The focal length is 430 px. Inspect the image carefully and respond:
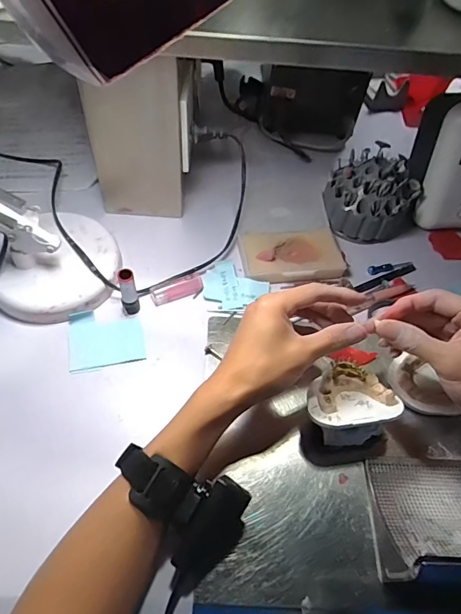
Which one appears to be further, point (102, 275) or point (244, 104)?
point (244, 104)

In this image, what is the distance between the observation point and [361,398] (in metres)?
0.37

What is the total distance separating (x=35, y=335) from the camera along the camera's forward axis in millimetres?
437

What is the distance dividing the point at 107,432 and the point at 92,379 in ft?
0.20

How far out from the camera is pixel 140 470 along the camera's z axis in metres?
0.30

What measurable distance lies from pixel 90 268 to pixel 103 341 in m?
0.08

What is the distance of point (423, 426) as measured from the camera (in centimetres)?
41.4

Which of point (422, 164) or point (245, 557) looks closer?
point (245, 557)

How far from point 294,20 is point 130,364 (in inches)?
16.94

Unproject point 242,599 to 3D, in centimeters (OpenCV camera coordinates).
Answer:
(1.0, 22.9, 32.6)

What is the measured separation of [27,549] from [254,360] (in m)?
0.24

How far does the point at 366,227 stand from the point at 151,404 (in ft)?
1.08

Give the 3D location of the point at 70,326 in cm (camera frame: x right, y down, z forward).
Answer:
(-17.0, 2.1, 45.0)

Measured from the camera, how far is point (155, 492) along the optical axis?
11.38 inches

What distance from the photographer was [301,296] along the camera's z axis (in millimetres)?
344

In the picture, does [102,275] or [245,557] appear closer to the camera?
[245,557]

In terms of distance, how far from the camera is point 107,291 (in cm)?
46.4

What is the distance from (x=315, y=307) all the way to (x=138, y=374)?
0.612 ft

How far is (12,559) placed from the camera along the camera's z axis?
330mm

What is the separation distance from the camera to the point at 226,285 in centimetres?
48.5

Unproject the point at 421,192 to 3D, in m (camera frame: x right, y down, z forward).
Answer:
(0.230, -0.138, 0.522)

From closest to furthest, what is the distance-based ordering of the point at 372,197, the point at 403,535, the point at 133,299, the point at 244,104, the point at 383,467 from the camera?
the point at 403,535 < the point at 383,467 < the point at 133,299 < the point at 372,197 < the point at 244,104

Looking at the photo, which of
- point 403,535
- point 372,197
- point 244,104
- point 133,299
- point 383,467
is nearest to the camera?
point 403,535
